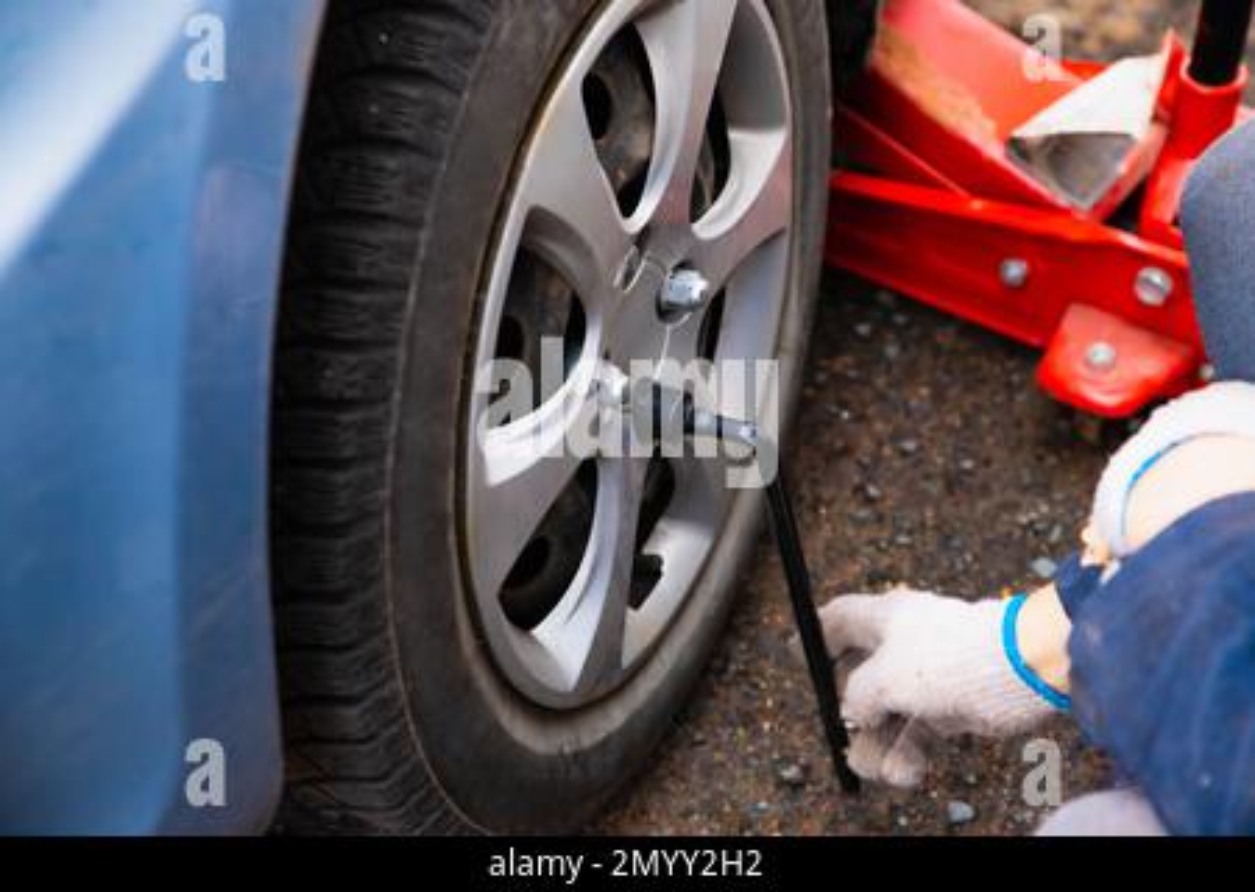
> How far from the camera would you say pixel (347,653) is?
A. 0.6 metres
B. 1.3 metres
B. 1.3 metres
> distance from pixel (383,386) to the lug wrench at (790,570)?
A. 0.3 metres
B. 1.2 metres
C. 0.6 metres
A. 0.3 metres
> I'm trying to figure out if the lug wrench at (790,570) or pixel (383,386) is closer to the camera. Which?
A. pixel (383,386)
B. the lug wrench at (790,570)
A. pixel (383,386)
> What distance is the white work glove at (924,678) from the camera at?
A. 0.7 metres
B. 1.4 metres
B. 1.4 metres
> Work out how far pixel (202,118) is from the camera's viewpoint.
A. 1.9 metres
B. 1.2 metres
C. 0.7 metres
B. 1.2 metres
